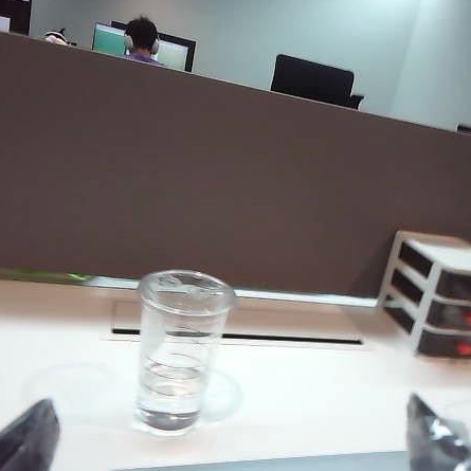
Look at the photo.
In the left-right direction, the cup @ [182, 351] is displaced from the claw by 0.08 meters to the left.
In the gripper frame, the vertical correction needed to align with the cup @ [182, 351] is 0.24 meters down.
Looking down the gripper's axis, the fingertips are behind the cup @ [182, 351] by 0.27 meters.
